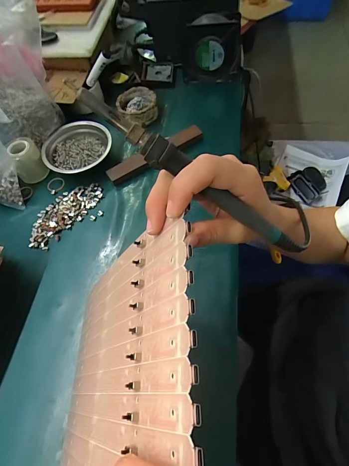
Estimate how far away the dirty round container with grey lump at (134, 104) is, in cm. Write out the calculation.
Edges: (115, 106), (157, 106)
Actual span ≈ 8.9 cm
Apparent span = 157 − 115 = 42 px
Focal length ≈ 280 px
Depth = focal length × actual span / apparent span = 280 × 8.9 / 42 = 59.3 cm
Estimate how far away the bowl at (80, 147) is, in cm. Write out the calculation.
Edges: (41, 147), (111, 147)
Actual span ≈ 13.4 cm
Apparent span = 111 − 41 = 70 px
Depth = focal length × actual span / apparent span = 280 × 13.4 / 70 = 53.6 cm
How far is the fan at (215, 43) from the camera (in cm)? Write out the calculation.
Edges: (211, 13), (211, 82)
Actual span ≈ 14.2 cm
Apparent span = 82 − 13 = 69 px
Depth = focal length × actual span / apparent span = 280 × 14.2 / 69 = 57.6 cm
